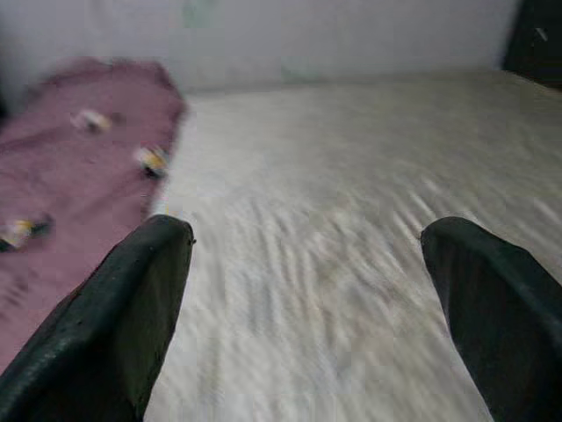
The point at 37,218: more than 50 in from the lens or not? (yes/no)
No.
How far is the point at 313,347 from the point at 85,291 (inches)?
17.1 in.
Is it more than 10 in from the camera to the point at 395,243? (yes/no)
Yes.
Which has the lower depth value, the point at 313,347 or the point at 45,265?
The point at 313,347.
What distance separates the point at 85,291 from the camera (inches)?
2.5 in.
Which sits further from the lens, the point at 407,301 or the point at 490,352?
The point at 407,301.
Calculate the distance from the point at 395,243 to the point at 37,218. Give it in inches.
25.5 in.
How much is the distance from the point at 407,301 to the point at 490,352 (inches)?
18.2 in.
